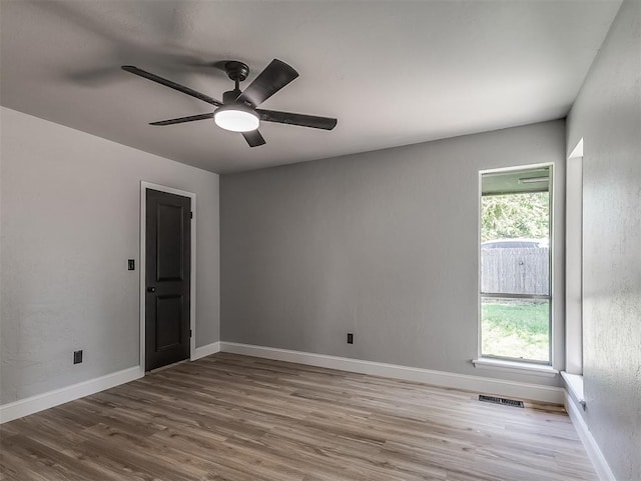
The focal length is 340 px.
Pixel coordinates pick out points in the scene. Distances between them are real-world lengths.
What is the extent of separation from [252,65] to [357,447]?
265 cm

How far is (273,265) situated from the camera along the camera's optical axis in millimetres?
4516

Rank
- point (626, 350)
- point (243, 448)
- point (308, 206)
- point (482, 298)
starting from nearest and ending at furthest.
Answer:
1. point (626, 350)
2. point (243, 448)
3. point (482, 298)
4. point (308, 206)

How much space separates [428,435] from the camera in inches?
98.1

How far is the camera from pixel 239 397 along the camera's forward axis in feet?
10.5

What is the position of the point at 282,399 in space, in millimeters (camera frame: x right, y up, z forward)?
(-353, -1495, 3160)

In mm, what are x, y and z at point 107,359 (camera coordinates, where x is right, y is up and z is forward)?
(-2189, -1226, 3463)

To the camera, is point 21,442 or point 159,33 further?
point 21,442

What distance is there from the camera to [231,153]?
3.94m

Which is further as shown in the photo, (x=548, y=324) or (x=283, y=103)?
(x=548, y=324)

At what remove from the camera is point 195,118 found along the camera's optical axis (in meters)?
2.21

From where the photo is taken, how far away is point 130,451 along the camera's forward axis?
2303 millimetres

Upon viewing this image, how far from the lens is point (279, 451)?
2.30m

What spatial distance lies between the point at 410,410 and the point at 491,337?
1177mm

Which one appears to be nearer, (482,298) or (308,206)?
(482,298)

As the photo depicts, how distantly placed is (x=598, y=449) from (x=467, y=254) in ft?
5.84

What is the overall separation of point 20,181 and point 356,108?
2.90m

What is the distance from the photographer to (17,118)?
111 inches

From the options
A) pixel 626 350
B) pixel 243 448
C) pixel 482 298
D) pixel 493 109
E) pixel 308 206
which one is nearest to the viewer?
pixel 626 350

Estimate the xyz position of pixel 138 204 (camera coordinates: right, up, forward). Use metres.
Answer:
(-2.06, 0.41, 3.81)

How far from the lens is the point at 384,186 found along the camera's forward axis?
3828 millimetres

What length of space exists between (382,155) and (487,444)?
2.87m

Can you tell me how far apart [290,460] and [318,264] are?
2.32m
